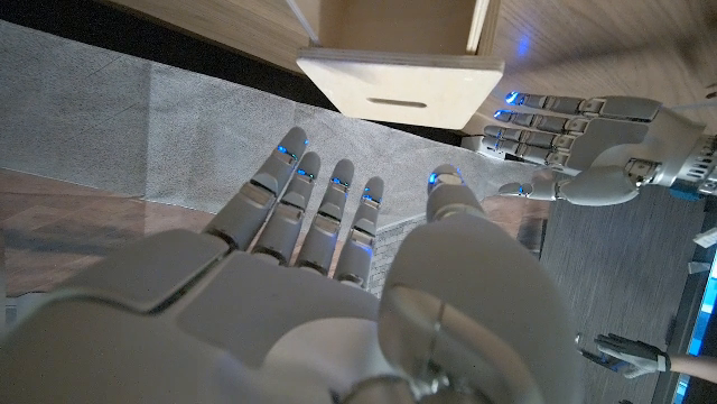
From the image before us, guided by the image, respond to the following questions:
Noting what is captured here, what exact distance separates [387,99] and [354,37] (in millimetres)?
58

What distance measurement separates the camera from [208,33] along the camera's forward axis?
0.412 metres

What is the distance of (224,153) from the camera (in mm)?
444

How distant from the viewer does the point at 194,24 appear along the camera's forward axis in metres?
0.392

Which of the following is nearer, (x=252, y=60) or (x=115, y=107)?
(x=115, y=107)

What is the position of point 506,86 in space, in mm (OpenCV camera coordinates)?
(262, -191, 425)

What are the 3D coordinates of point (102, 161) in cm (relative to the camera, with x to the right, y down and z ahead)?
(-37.5, -6.5, 37.1)

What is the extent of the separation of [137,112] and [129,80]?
4.2cm

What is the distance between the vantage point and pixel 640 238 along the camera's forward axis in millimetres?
1272

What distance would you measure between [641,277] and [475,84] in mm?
1854

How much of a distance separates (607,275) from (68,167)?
2153mm

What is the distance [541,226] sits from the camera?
952 millimetres

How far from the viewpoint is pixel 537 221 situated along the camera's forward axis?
94.0cm

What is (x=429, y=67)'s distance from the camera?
166 mm

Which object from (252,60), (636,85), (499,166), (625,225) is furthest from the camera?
(625,225)

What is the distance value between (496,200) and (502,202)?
0.031 meters

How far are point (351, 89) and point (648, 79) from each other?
16.45 inches

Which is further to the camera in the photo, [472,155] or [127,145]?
[472,155]

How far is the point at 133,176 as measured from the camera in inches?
15.36

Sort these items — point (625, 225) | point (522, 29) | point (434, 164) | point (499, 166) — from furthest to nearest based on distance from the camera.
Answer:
point (625, 225) > point (499, 166) > point (434, 164) > point (522, 29)

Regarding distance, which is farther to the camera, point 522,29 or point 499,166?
point 499,166

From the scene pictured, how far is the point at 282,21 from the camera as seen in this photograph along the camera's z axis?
34.7cm

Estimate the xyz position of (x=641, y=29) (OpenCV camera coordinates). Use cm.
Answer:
(29.5, -16.9, 25.5)
